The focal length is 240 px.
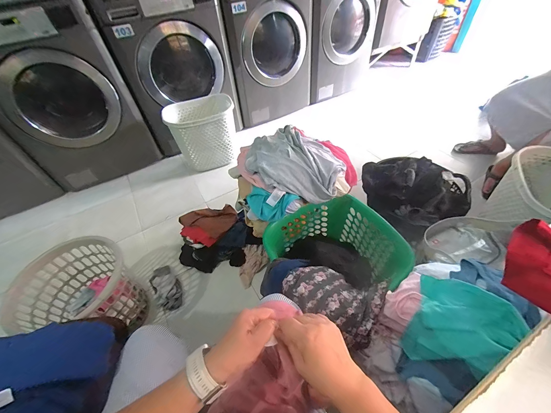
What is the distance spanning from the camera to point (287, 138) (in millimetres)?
858

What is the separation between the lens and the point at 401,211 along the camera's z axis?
1.06 meters

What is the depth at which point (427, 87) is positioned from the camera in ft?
7.18

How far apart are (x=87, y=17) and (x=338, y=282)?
1693 millimetres

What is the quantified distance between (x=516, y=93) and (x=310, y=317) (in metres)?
1.52

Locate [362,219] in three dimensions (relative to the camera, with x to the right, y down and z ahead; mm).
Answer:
(322, 50, 904)

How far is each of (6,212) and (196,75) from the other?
4.713 feet

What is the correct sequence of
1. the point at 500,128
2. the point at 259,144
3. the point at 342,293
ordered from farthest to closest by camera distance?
the point at 500,128
the point at 259,144
the point at 342,293

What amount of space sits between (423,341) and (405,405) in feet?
0.54

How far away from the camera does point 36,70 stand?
44.10 inches

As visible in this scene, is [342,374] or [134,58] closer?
[342,374]

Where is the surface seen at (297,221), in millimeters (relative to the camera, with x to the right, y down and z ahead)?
(82, 56, 924)

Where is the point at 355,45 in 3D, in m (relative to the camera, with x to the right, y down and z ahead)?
(0.681, -1.371, 2.075)

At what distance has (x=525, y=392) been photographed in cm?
31.7

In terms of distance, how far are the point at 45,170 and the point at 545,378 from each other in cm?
209.0

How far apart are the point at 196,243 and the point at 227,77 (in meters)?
1.21

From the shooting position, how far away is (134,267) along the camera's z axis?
1.24 meters

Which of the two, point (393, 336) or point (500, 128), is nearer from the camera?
point (393, 336)

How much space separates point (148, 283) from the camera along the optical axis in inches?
46.63

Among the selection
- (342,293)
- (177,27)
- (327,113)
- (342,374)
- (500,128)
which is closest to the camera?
(342,374)

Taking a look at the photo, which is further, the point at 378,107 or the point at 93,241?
the point at 378,107

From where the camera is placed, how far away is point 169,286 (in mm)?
1119

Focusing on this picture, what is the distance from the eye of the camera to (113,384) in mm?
528
